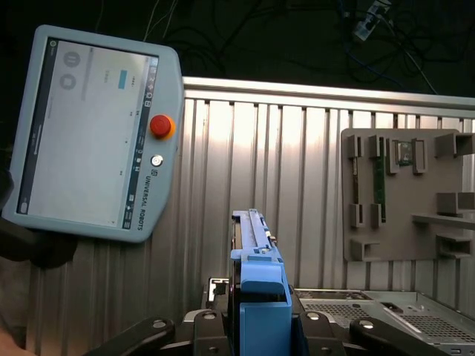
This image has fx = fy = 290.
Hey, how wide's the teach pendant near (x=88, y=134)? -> ~0.227 metres
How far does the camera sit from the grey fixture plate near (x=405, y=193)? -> ~0.480 metres
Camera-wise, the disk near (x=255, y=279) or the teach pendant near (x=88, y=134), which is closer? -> the disk
